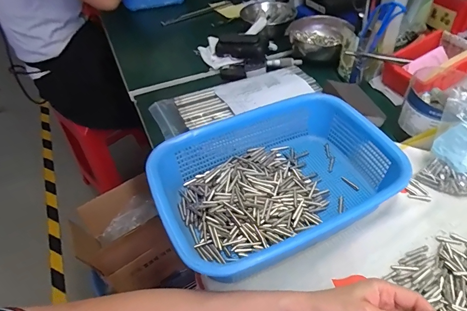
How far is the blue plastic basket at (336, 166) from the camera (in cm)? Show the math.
Edge pixels: (171, 243), (394, 141)
True size ≈ 31.5 cm
Size in pixels = √((394 - 171)² + (243 - 141)²) = 245 px
Focal length ≈ 320 px
Depth = focal length × true size / size in pixels = 320 × 31.5 / 245 = 41.1 cm
